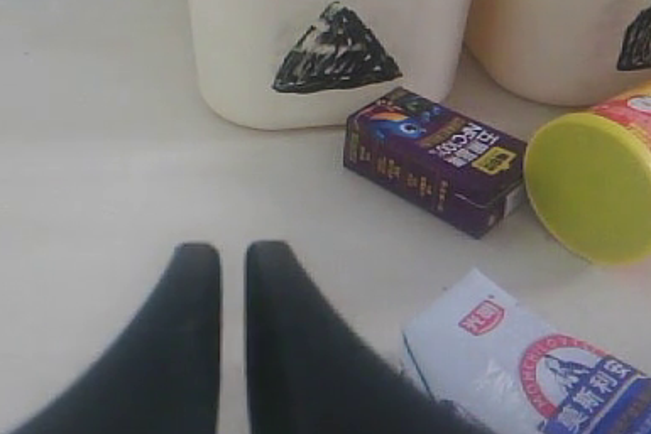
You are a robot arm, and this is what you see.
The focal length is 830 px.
Looking at the image, how far left or right of the fingertips is the purple carton seen at x=447, y=162, in centimetres? Answer in JSON. Use signs: + is right.
Answer: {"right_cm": 10}
Relative to where the hand is now, is the yellow tube seen at x=619, y=173 left or right? Answer in JSON.
Answer: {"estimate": "right"}
what's the forward distance to the yellow tube seen at x=619, y=173 from the fingertips along the approach axis
Give it in centimetres. Answer in JSON.
Answer: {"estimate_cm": 21}
fingertips to the purple carton seen at x=447, y=162, forward component along the tool axis only, in centimetres? Answer in JSON.
Answer: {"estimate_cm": 26}
